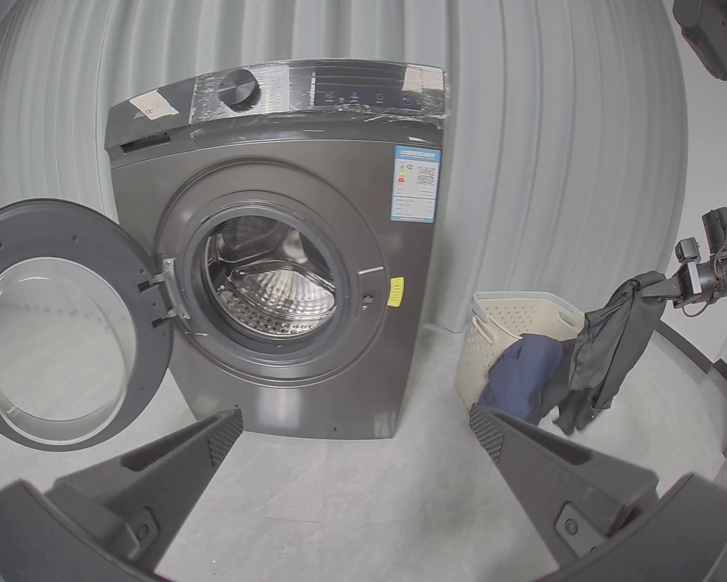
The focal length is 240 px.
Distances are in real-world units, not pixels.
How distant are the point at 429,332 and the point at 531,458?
1.145 m

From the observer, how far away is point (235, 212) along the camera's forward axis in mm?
353

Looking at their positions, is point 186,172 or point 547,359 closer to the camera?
point 186,172

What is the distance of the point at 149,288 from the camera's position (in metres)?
0.353

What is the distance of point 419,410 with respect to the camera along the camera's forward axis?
754mm

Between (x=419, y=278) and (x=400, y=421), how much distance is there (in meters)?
0.526

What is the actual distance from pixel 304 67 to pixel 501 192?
3.102 feet

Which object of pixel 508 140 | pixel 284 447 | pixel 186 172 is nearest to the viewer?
pixel 186 172

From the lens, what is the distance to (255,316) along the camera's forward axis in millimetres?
610

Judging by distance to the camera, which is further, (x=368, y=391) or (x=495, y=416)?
(x=368, y=391)

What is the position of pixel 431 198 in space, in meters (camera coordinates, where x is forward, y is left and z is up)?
(0.357, -0.105, 0.142)

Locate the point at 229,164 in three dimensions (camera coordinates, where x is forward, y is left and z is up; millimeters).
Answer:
(324, 209, 200)

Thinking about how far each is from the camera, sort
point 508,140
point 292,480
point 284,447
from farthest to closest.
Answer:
point 508,140 > point 284,447 > point 292,480

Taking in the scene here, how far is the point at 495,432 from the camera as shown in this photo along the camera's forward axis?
7.9 cm

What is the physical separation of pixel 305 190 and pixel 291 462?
0.667 meters

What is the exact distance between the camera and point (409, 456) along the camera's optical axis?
604 mm

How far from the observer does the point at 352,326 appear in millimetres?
461

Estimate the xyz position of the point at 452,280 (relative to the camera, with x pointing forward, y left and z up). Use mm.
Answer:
(1073, -402, 47)

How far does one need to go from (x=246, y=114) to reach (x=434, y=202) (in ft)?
1.020

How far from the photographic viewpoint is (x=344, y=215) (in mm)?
371

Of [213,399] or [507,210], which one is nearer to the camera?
[213,399]

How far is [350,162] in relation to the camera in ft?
1.078

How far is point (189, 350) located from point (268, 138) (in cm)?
47.7
